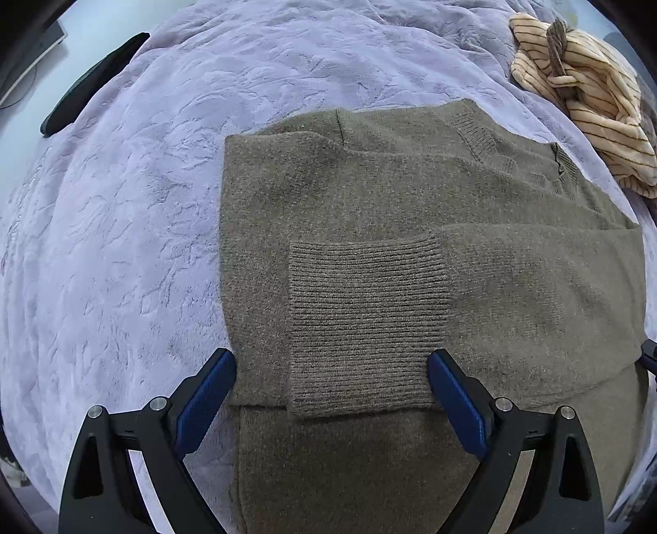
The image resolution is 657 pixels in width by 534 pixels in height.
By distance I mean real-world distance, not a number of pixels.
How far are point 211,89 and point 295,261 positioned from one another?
0.676ft

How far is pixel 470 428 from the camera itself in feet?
0.209

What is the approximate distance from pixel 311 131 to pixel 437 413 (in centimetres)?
17.6

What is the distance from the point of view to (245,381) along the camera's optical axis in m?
0.105

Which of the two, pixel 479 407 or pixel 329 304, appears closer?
pixel 479 407

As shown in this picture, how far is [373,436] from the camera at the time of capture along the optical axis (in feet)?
0.330

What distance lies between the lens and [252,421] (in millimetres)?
105

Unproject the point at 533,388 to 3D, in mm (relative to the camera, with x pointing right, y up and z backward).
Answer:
(111, -59, -94)

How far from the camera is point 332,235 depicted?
12.0cm

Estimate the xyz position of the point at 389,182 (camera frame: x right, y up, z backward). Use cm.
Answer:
(3.3, 5.3, -13.0)

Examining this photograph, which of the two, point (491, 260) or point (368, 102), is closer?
point (491, 260)

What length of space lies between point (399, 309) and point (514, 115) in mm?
258

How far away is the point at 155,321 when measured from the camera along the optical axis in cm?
12.1

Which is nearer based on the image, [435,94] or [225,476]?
[225,476]

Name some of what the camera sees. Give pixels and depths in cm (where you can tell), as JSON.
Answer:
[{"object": "sweater", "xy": [393, 197], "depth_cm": 12.7}, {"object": "cream striped garment", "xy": [591, 102]}, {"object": "ribbed cuff", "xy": [365, 321], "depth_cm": 10.8}, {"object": "lilac blanket", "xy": [122, 246], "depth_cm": 13.2}]

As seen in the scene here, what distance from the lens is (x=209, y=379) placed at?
0.275ft

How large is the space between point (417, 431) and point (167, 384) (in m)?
0.134

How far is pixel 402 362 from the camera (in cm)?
10.4
